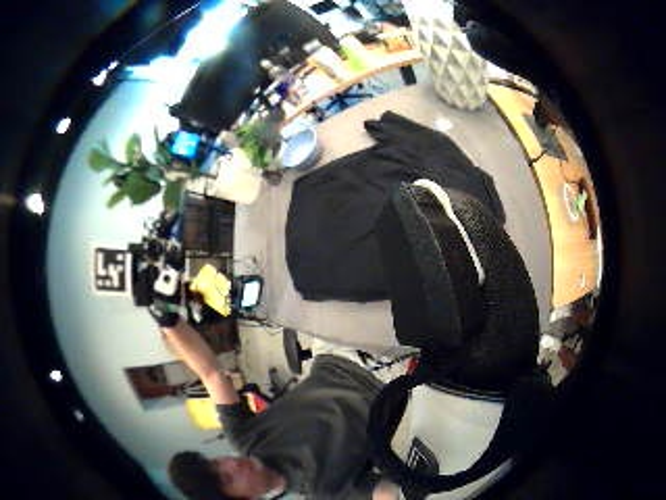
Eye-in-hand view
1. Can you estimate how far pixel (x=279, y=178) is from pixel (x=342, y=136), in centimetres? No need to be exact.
30
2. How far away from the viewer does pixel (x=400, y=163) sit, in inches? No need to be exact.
12
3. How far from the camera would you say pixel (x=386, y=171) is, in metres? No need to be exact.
0.33
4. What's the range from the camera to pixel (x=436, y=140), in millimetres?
243
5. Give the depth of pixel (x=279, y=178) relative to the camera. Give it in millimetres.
597
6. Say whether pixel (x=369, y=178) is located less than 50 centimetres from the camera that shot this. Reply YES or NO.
YES
